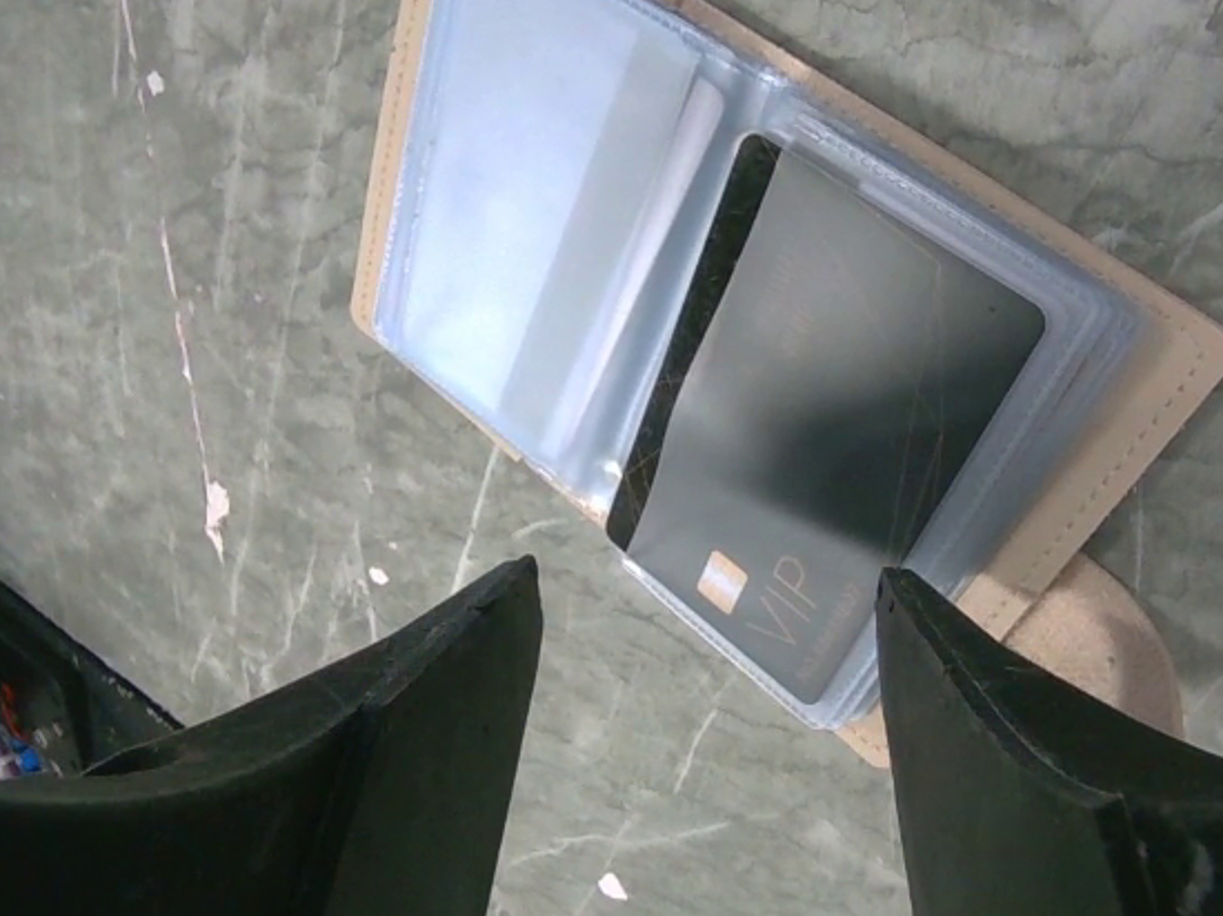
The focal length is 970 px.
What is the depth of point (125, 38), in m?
0.252
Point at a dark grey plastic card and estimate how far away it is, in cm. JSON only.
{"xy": [870, 345], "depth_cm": 14.4}
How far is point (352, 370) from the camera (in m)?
0.245
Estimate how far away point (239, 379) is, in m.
0.277
